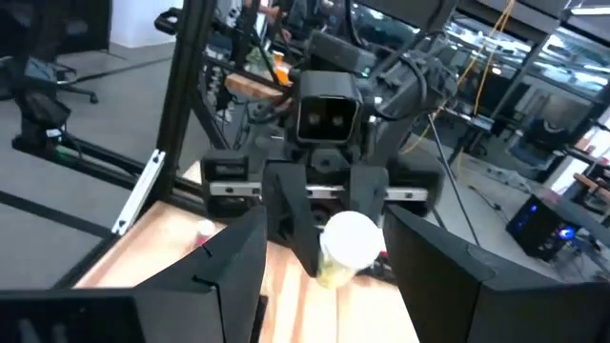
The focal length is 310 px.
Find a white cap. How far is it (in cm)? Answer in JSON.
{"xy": [350, 237], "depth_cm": 14.6}
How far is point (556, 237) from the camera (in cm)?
270.7
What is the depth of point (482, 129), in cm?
371.4
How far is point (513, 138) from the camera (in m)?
4.188
